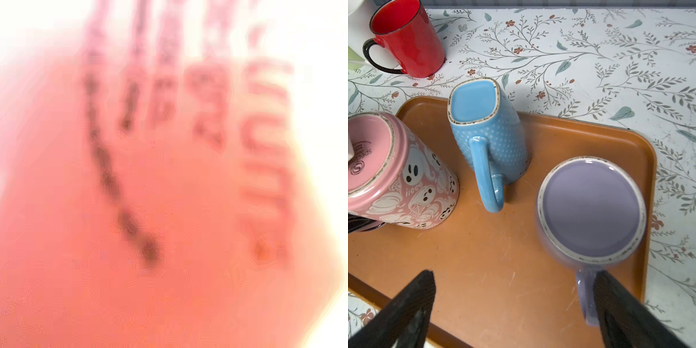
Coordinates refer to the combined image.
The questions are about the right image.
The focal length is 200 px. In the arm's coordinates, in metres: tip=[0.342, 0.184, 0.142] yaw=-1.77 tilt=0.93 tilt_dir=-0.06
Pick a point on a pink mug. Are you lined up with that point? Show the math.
Pink mug: at (414, 180)
Going straight down, the gripper lands at: (534, 275)
Offset right in the image ≈ -0.097 m
Offset up in the image ≈ 0.072 m
Image right, in the arm's axes = (cos(yaw), sin(yaw)) = (cos(-1.77), sin(-1.77)) = (-0.198, -0.980)
Image up, in the arm's axes = (-sin(yaw), cos(yaw)) = (0.980, -0.198)
Move = offset right * image right + offset up * image up = -0.097 * (-0.198, -0.980) + 0.072 * (0.980, -0.198) = (0.090, 0.081) m
Goal = tip + move = (0.342, 0.184) + (0.090, 0.081) = (0.432, 0.265) m
Length of the move = sqrt(0.090^2 + 0.081^2) = 0.121 m
Lined up (within 0.02 m)? 0.121 >= 0.02, so no
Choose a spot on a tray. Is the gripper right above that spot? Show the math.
Tray: at (487, 256)
Going straight down, the gripper lands at: (534, 275)
Offset right in the image ≈ -0.054 m
Offset up in the image ≈ 0.018 m
Image right, in the arm's axes = (cos(yaw), sin(yaw)) = (cos(-1.77), sin(-1.77)) = (-0.198, -0.980)
Image up, in the arm's axes = (-sin(yaw), cos(yaw)) = (0.980, -0.198)
Move = offset right * image right + offset up * image up = -0.054 * (-0.198, -0.980) + 0.018 * (0.980, -0.198) = (0.028, 0.049) m
Goal = tip + move = (0.342, 0.184) + (0.028, 0.049) = (0.370, 0.233) m
Length of the move = sqrt(0.028^2 + 0.049^2) = 0.056 m
Lined up (within 0.02 m)? 0.056 >= 0.02, so no
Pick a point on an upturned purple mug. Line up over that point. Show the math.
Upturned purple mug: at (592, 210)
Going straight down, the gripper lands at: (534, 275)
Offset right in the image ≈ 0.050 m
Offset up in the image ≈ 0.040 m
Image right, in the arm's axes = (cos(yaw), sin(yaw)) = (cos(-1.77), sin(-1.77)) = (-0.198, -0.980)
Image up, in the arm's axes = (-sin(yaw), cos(yaw)) = (0.980, -0.198)
Move = offset right * image right + offset up * image up = 0.050 * (-0.198, -0.980) + 0.040 * (0.980, -0.198) = (0.029, -0.057) m
Goal = tip + move = (0.342, 0.184) + (0.029, -0.057) = (0.371, 0.127) m
Length of the move = sqrt(0.029^2 + (-0.057)^2) = 0.064 m
Lined up before moving (within 0.02 m)? 0.064 >= 0.02, so no
